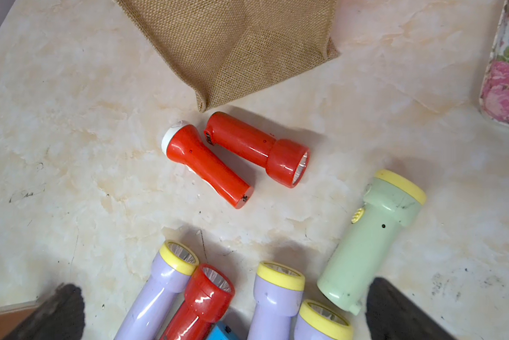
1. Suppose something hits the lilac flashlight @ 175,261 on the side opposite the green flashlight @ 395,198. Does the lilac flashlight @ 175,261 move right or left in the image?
right
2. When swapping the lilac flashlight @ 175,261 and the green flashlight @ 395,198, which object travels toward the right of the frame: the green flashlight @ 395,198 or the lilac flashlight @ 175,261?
the lilac flashlight
